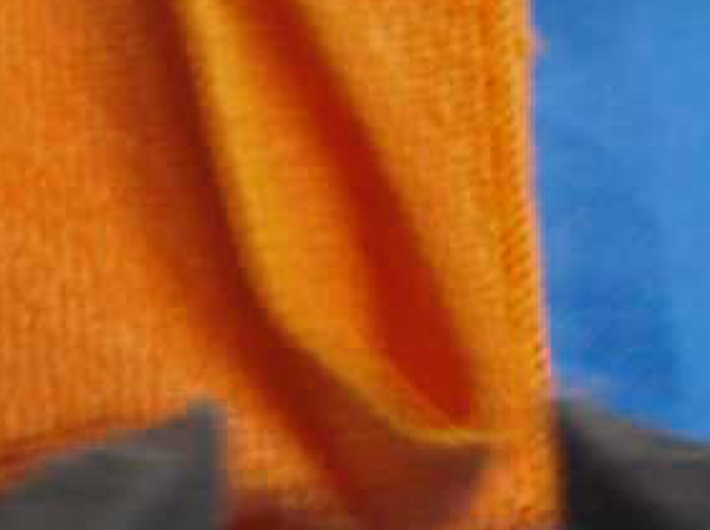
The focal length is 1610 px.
the spot at <261, 349> depth estimate: 7 in
the spot at <142, 46> depth estimate: 8 in
the spot at <77, 127> depth estimate: 7 in
the spot at <309, 193> depth estimate: 7 in
the spot at <541, 294> depth estimate: 8 in
